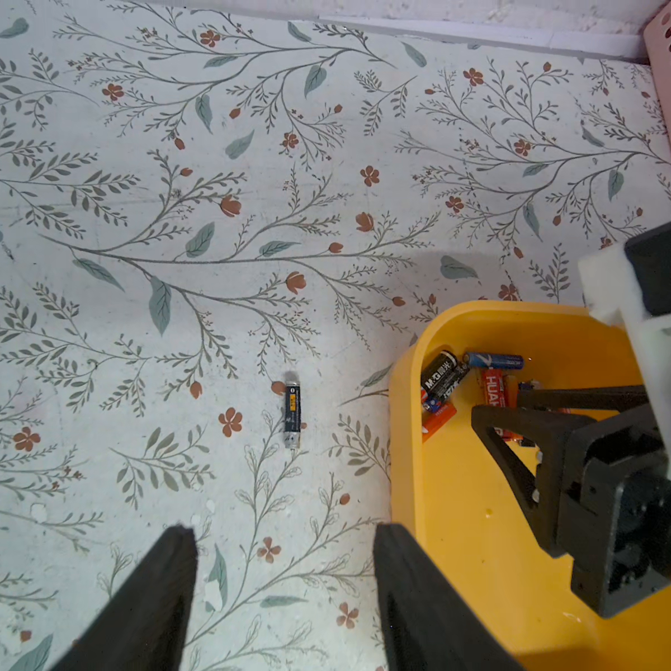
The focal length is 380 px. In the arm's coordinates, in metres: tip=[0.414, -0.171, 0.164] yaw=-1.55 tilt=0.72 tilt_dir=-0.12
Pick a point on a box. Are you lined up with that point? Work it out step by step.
Box: pixel (480, 552)
Where the gripper would land if lowered straight down: (266, 474)
Gap right in the picture ≈ 0.142 m
Gap up in the picture ≈ -0.048 m
Picture right, in the arm's axes = (cos(yaw), sin(yaw)) = (cos(-1.55), sin(-1.55)) = (0.021, -1.000)
Picture up, in the arm's axes = (-sin(yaw), cos(yaw)) = (1.000, 0.021)
Move = gap right * picture right + gap up * picture up = 0.142 * (0.021, -1.000) + (-0.048) * (1.000, 0.021) = (-0.045, -0.143) m
Goal = tip + move = (0.414, -0.171) + (-0.045, -0.143) = (0.369, -0.314) m
Length of the move = sqrt((-0.045)^2 + (-0.143)^2) = 0.150 m
Lined up (within 0.02 m)? 0.150 >= 0.02, so no
